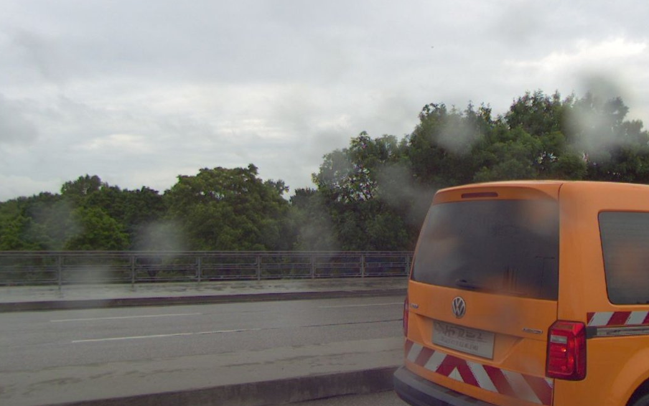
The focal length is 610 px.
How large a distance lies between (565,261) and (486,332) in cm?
82

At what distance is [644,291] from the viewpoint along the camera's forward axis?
340 cm

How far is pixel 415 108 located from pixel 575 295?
98.3 feet

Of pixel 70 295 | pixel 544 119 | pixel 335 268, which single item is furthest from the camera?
pixel 544 119

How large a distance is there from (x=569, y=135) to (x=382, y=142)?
9617 mm

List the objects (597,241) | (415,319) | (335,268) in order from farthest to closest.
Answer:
(597,241) > (335,268) > (415,319)

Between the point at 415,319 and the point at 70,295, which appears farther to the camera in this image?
the point at 70,295

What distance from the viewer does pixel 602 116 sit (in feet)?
102

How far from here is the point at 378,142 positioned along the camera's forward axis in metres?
28.7

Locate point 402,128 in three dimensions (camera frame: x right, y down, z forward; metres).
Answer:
(3.60, -3.27, 28.29)

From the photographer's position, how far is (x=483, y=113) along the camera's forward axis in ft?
116

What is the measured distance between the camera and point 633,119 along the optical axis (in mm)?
31581

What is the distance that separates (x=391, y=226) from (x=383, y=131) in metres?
27.4

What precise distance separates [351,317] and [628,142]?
104 ft

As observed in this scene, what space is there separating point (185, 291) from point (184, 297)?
0.17 metres

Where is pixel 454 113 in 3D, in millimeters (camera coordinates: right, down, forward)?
(6163, -4059, 29080)

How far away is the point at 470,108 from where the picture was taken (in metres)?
29.2

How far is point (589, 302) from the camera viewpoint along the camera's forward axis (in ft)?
9.83

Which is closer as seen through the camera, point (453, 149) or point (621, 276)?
point (621, 276)

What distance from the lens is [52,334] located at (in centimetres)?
956

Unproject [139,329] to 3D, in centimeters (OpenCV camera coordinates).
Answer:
(-296, 195, 981)

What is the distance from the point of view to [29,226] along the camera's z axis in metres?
76.3

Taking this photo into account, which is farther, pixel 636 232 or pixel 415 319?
pixel 636 232
